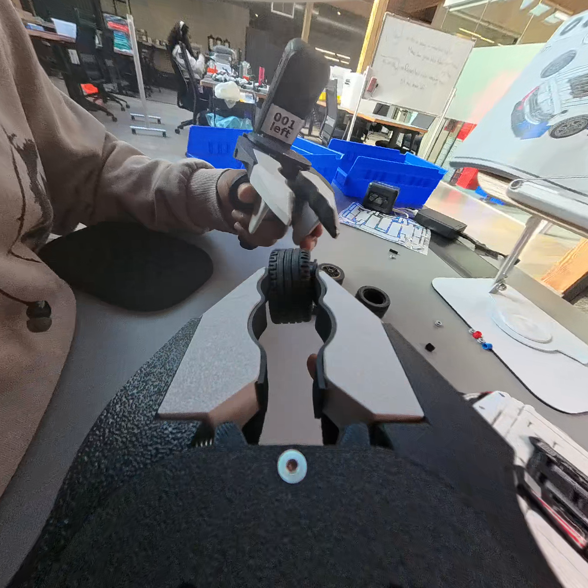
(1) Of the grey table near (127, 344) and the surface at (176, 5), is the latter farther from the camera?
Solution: yep
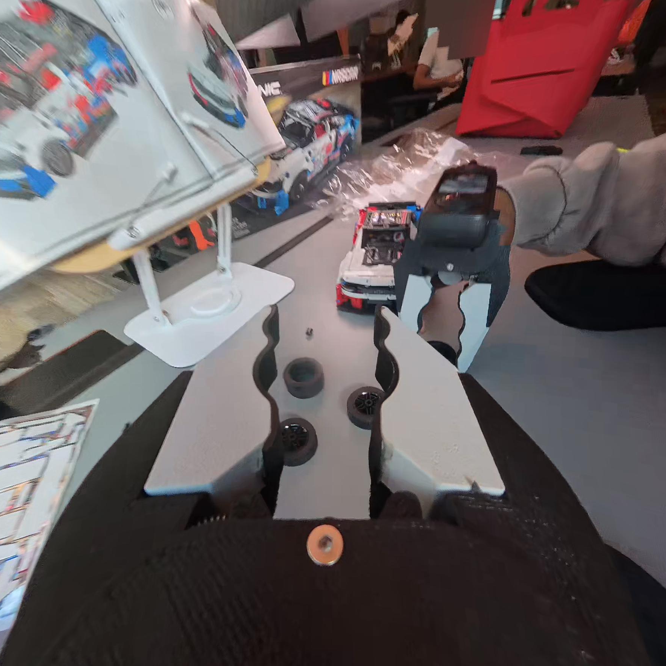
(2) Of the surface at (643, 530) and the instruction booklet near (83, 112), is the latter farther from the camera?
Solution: yep
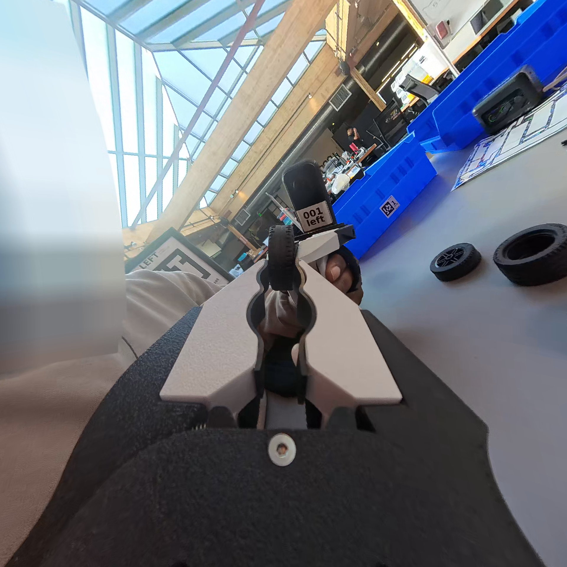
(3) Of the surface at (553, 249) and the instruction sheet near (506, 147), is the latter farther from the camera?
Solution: yep
